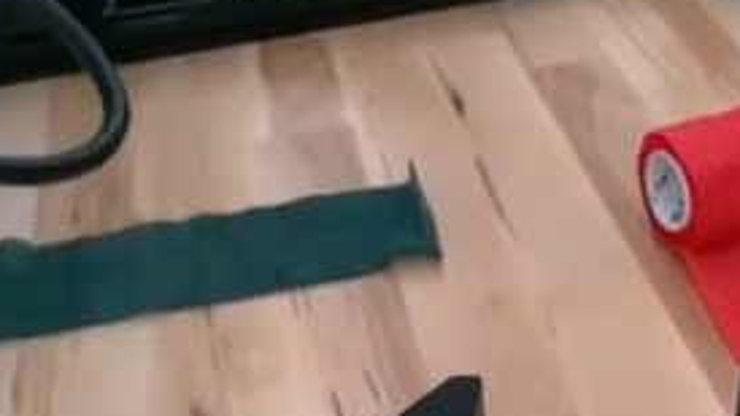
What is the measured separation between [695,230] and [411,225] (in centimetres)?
11.5

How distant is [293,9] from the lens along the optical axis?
0.484 metres

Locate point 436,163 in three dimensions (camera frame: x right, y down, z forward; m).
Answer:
(0.031, -0.019, 0.391)

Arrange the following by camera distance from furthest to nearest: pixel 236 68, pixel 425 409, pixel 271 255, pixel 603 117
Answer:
pixel 236 68 → pixel 603 117 → pixel 271 255 → pixel 425 409

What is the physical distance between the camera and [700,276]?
30.6 centimetres

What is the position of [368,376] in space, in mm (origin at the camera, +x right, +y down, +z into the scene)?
(1, 59, 306)

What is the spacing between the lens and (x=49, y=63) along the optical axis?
0.484m

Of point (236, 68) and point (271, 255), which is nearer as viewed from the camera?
point (271, 255)

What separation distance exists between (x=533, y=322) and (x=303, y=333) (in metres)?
0.084

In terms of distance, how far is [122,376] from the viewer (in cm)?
32.5

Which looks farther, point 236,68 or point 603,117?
point 236,68

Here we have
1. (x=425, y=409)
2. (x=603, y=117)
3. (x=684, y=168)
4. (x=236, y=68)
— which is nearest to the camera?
(x=425, y=409)

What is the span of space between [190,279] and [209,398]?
0.201 feet

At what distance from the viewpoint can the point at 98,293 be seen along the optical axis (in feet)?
1.180

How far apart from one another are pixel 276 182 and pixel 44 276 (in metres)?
0.098

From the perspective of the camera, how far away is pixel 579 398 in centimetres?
28.3

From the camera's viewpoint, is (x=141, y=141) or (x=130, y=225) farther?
(x=141, y=141)

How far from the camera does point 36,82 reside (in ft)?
1.598

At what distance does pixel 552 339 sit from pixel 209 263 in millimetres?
141

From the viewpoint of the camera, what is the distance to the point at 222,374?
0.318m

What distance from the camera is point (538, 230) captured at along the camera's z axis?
0.349m

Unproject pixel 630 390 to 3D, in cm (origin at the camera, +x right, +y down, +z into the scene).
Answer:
(8.7, 6.1, 28.2)

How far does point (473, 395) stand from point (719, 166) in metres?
0.238
